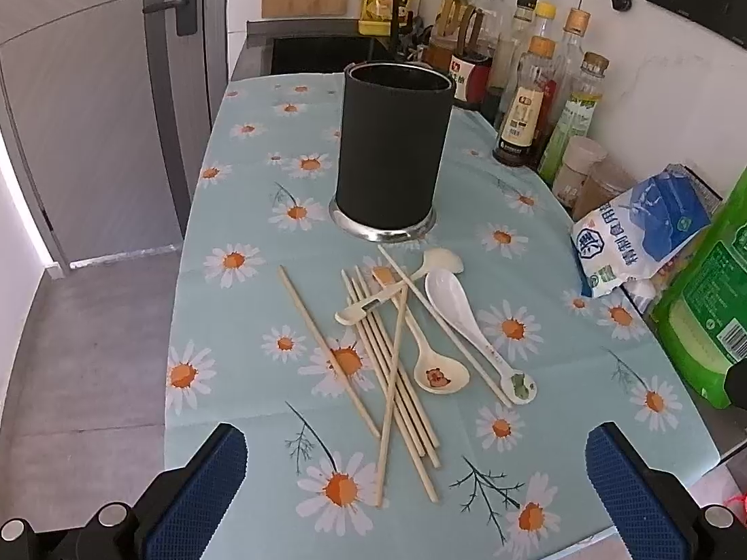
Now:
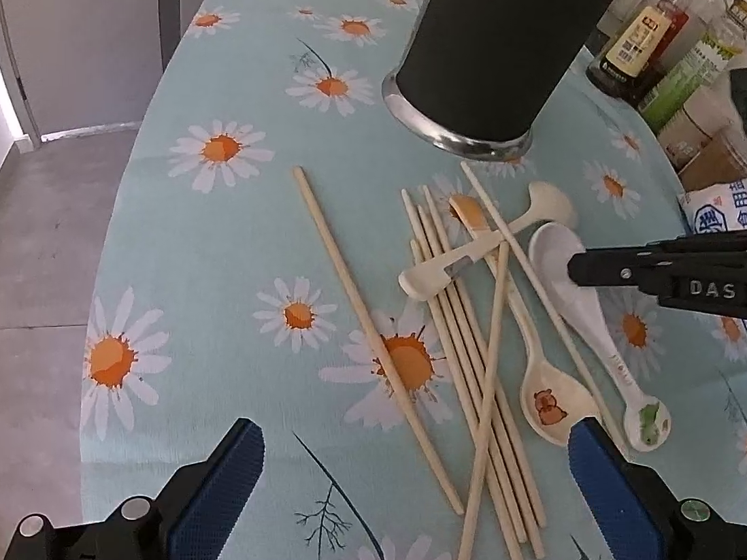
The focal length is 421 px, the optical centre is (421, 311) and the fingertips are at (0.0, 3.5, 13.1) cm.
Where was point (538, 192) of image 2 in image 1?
[430, 255]
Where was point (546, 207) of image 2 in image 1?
[436, 262]
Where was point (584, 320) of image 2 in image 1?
[463, 325]
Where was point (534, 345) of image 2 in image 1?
[423, 343]
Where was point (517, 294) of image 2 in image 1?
[411, 316]
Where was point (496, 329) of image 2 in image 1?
[398, 337]
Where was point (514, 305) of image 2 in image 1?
[409, 322]
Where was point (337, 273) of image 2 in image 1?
[305, 320]
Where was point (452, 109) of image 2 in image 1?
[369, 214]
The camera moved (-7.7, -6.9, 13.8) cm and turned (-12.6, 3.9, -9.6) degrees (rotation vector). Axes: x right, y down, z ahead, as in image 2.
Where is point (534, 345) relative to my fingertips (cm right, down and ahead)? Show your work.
Same point in image 1: (423, 343)
Lens distortion: small
Corrected for the turn = (423, 343) rotated by (12.6, -3.9, 9.6) degrees = (397, 248)
Parallax in x = 397 - 534 = -137 px
Pixels from centre = 397 - 421 = -24 px
Depth = (focal length * move right - pixels from centre * move ahead) / parallax = (421 * (-7.7) - (-24) * 13.8) / (-137) = (-3241.7 - (-331.2)) / (-137) = -2910.5 / (-137) = 21.2 cm
Right of the camera: about 5.9 cm
Down from the camera: about 1.7 cm
Offset = (right, down, depth) - fingertips = (5.9, 1.7, 21.2) - (0.0, 3.5, 13.1) = (5.9, -1.8, 8.1) cm
Between the fingers? no
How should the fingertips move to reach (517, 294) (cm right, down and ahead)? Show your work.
Same point in image 1: (411, 316)
Lens distortion: small
Corrected for the turn = (411, 316) rotated by (12.6, -3.9, 9.6) degrees = (389, 218)
Parallax in x = 389 - 517 = -128 px
Pixels from centre = 389 - 421 = -32 px
Depth = (focal length * move right - pixels from centre * move ahead) / parallax = (421 * (-7.7) - (-32) * 13.8) / (-128) = (-3241.7 - (-441.6)) / (-128) = -2800.1 / (-128) = 21.9 cm
Right of the camera = (x - centre x) * depth / focal length = (517 - 421) * 21.9 / 421 = 5.0 cm
Down from the camera = (y - centre y) * depth / focal length = (294 - 311) * 21.9 / 421 = -0.9 cm
Offset = (right, down, depth) - fingertips = (5.0, -0.9, 21.9) - (0.0, 3.5, 13.1) = (5.0, -4.4, 8.8) cm
Between the fingers? no
